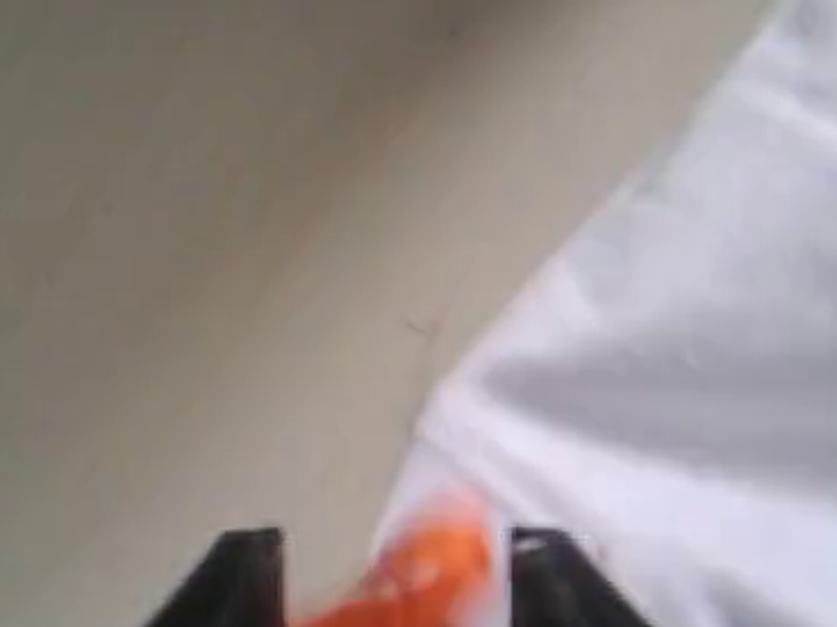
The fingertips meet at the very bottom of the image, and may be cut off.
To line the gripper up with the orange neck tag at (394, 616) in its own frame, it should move 0.1cm right and 8.5cm down.
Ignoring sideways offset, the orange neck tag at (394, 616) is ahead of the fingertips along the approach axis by 11.8cm.
